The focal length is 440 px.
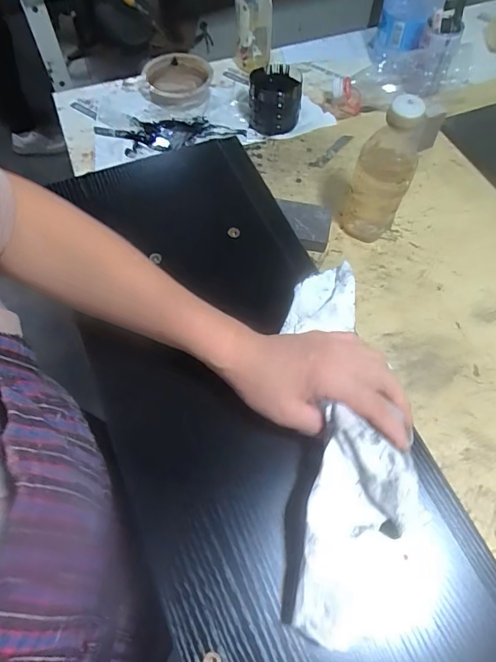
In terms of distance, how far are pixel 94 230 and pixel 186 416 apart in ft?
0.574

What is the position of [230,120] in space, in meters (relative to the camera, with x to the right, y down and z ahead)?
(-0.032, -0.392, 0.827)

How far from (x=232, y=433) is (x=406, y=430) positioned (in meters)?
0.141

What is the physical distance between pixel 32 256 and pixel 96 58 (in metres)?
1.619

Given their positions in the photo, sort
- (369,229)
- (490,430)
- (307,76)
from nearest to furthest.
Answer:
1. (490,430)
2. (369,229)
3. (307,76)

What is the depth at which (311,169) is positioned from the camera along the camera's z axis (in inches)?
29.12

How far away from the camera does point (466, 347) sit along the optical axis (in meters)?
0.576

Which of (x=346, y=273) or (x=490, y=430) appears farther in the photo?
(x=490, y=430)

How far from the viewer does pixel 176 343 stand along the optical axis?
363 mm

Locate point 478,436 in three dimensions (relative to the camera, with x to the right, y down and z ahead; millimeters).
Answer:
(273, 125, 526)

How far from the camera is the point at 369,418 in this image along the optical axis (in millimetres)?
319

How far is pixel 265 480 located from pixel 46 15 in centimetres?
140.2

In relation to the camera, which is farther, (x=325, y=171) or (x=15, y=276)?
(x=325, y=171)

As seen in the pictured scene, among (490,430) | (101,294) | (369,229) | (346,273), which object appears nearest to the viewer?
(101,294)

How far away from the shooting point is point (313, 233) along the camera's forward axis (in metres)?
0.644

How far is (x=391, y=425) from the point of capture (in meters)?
0.323

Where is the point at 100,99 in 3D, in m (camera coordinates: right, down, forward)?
(-0.286, -0.448, 0.859)

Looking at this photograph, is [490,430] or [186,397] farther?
[490,430]

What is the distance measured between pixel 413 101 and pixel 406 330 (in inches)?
10.72

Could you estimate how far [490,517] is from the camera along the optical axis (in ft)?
1.594

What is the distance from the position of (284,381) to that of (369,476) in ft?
0.285

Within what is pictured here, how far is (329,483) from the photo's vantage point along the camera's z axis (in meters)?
0.307

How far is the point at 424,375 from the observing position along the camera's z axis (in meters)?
0.559
